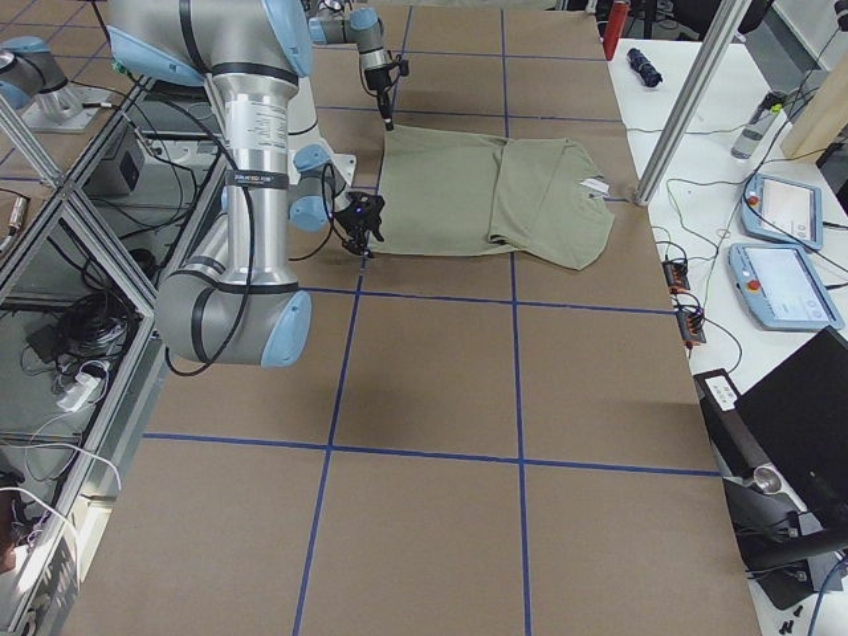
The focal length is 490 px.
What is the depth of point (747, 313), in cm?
133.2
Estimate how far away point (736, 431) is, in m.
1.08
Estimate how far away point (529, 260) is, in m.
1.31
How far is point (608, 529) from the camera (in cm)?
92.9
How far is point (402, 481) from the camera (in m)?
0.98
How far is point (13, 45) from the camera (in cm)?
151.8
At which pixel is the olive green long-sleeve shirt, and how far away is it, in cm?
(546, 198), 145.3 cm
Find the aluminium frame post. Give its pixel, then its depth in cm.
(724, 23), 101.7 cm
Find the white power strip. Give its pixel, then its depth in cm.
(84, 384), 184.2 cm
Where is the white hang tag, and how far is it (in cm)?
(590, 182), 148.8 cm
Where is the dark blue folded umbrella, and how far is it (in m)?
(649, 74), 1.973 m
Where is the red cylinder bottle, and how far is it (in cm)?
(616, 20), 197.3 cm
